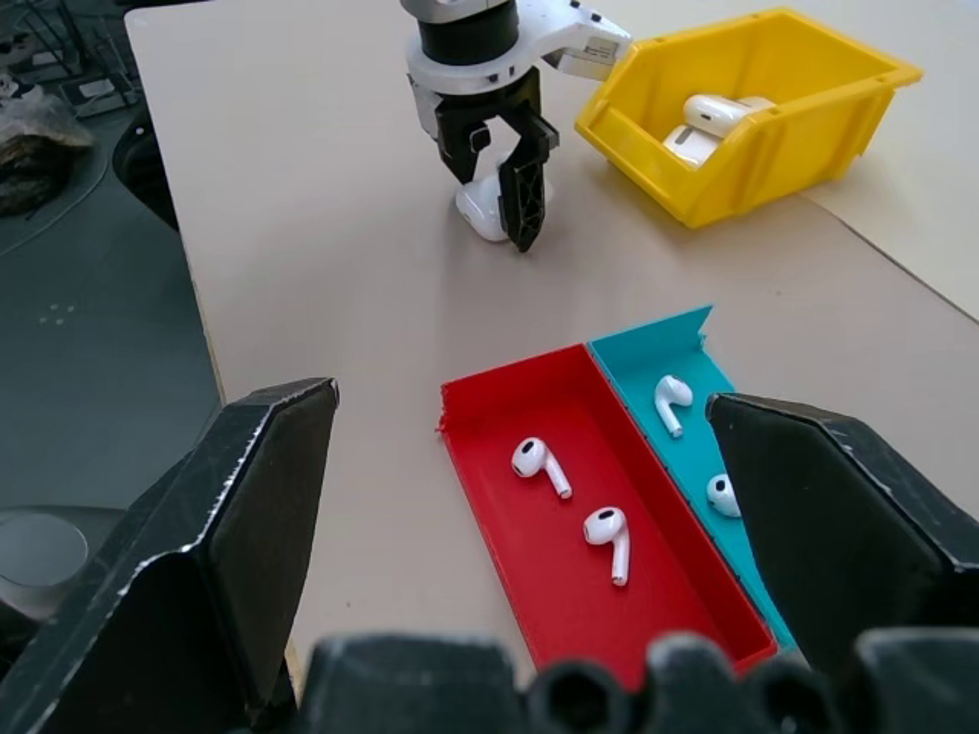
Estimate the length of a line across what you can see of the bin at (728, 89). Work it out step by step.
Actual size ≈ 15.0 cm
Opposite edges: (661, 37), (839, 176)
Size in pixels = √((839 − 661)² + (176 − 37)²) = 226 px
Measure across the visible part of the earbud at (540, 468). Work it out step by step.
Actual size ≈ 3.1 cm
Opposite edges: (518, 446), (569, 496)
Size in pixels = √((569 − 518)² + (496 − 446)²) = 71 px
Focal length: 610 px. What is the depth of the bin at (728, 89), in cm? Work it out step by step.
Depth = focal length × actual size ÷ size in pixels = 610 × 15.0 ÷ 226 = 40.5 cm
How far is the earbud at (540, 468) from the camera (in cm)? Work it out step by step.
Depth = focal length × actual size ÷ size in pixels = 610 × 3.1 ÷ 71 = 26.6 cm
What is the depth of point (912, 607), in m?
0.060
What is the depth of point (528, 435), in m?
0.280
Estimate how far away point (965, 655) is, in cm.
5.0
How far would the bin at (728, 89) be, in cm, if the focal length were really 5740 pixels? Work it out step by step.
Depth = focal length × actual size ÷ size in pixels = 5740 × 15.0 ÷ 226 = 381.0 cm
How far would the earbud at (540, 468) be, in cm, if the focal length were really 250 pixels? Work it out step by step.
Depth = focal length × actual size ÷ size in pixels = 250 × 3.1 ÷ 71 = 10.9 cm
